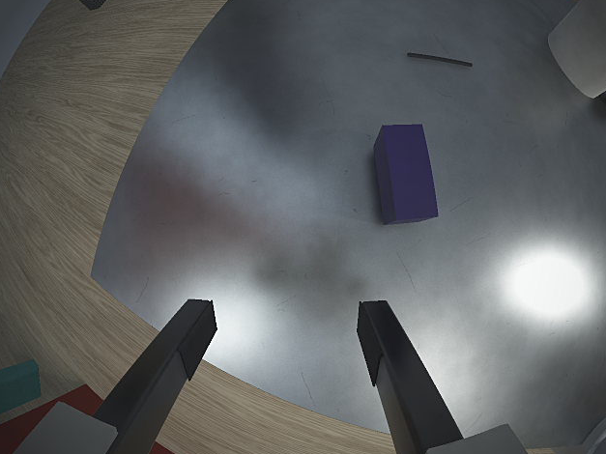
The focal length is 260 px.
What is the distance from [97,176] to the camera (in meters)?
0.882

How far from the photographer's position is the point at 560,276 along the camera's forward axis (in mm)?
135

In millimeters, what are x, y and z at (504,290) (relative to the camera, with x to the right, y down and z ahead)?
(139, 44, 142)

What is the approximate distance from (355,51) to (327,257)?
151 mm

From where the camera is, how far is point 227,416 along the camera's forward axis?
2.479ft

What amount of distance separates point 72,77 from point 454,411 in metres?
2.043

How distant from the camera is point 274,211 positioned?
0.162 meters

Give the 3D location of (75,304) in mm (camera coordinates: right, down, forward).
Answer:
(-1046, 358, 859)

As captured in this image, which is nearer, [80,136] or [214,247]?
[214,247]

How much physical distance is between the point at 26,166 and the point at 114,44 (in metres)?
0.956

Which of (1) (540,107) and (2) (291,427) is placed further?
(2) (291,427)

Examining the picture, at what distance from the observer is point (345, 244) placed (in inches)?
6.13

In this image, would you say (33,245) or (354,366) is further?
(33,245)

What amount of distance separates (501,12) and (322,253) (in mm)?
311

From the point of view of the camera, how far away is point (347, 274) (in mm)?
154

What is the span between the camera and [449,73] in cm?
15.5

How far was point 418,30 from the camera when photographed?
6.31 inches
